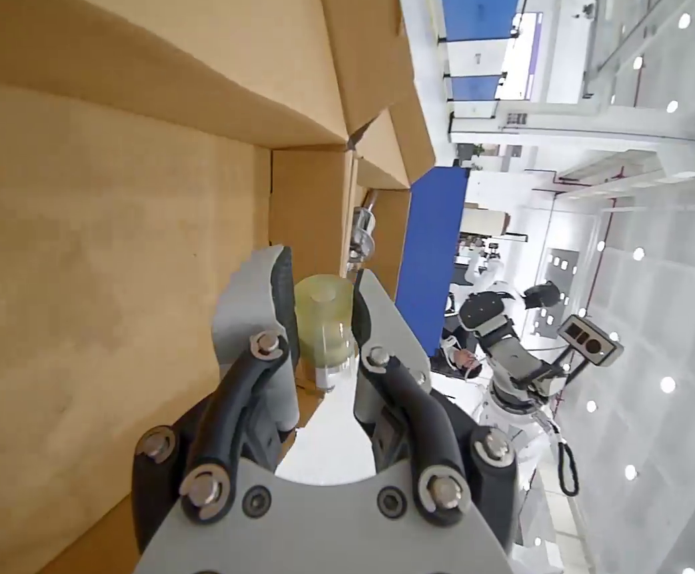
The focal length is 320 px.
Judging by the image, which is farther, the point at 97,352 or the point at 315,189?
the point at 315,189

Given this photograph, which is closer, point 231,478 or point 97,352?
point 231,478

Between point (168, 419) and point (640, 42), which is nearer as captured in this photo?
point (168, 419)

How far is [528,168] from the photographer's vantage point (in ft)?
23.886

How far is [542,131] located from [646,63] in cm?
213.5

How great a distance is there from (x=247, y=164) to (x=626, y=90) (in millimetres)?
8425

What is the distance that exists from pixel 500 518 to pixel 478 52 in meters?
5.976

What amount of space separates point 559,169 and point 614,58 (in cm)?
231.4

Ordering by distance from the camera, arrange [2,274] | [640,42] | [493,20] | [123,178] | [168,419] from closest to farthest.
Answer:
[2,274]
[123,178]
[168,419]
[493,20]
[640,42]

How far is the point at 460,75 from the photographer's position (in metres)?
5.223

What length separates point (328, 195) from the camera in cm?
24.2

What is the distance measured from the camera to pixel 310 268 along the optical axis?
0.262m

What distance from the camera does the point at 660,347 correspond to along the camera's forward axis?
5.167m

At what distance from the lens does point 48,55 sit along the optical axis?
0.244 feet

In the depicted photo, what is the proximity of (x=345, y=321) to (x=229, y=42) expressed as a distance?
112mm

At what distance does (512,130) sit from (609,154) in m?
2.522

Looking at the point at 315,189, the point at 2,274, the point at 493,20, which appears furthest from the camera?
the point at 493,20

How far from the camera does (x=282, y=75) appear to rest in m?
0.143

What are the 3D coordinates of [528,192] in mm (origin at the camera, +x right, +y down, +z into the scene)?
(4092, -2138, 7316)

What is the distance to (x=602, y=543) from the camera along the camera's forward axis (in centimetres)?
525.9

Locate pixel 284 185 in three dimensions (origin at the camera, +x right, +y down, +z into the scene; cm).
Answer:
(-5.0, -8.1, 24.9)

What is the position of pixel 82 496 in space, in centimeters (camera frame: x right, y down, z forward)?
(-12.8, 10.1, 13.8)

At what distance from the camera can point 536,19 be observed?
5.436m
